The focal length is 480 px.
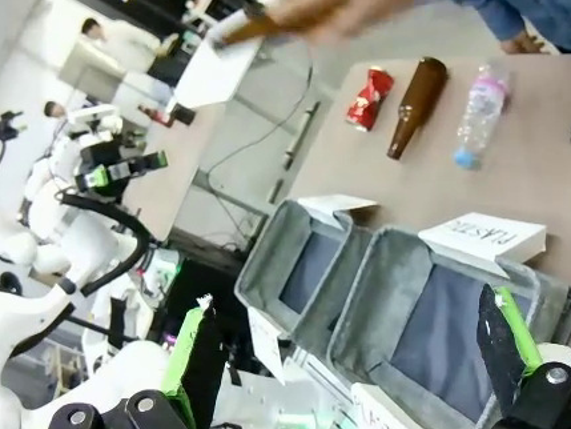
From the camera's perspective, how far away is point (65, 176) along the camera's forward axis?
2.555 feet

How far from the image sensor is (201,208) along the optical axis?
3084mm

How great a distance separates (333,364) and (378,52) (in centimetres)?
245.7

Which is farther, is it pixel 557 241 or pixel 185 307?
pixel 185 307

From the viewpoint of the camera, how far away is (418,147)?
32.13 inches

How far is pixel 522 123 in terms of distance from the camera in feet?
2.077

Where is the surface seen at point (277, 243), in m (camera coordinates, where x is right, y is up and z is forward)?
(-0.017, -0.058, 0.982)

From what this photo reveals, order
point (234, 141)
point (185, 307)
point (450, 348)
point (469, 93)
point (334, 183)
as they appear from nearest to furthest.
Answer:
point (450, 348), point (469, 93), point (334, 183), point (185, 307), point (234, 141)

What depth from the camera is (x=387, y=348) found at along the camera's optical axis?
68.0 cm

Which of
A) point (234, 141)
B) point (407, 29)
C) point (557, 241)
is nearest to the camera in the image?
point (557, 241)

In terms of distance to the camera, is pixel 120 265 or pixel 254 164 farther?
pixel 254 164

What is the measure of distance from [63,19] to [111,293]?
403.8 centimetres

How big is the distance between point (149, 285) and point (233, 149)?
3.777 feet

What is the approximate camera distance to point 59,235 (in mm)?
825

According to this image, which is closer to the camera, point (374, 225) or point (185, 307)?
point (374, 225)

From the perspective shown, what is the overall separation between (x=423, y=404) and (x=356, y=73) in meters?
0.777

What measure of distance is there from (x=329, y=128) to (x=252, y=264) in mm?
373

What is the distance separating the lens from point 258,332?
2.687ft

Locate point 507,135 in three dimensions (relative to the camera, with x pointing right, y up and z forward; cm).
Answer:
(32.4, 11.5, 65.3)

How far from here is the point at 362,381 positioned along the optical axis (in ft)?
2.110

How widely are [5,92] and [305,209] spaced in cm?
499.8

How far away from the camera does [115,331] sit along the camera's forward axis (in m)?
1.805

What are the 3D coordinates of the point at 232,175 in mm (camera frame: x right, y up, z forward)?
(-318, 231, 2874)
